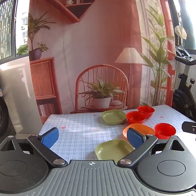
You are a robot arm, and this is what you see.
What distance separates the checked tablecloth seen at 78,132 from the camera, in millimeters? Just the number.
549
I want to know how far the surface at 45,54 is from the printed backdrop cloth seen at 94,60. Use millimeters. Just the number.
356
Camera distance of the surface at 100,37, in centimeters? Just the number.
69.1
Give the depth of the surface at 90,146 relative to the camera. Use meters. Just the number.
0.454
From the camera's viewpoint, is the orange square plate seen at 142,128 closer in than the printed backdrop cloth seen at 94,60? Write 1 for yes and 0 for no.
1
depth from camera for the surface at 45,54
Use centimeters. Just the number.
68.5
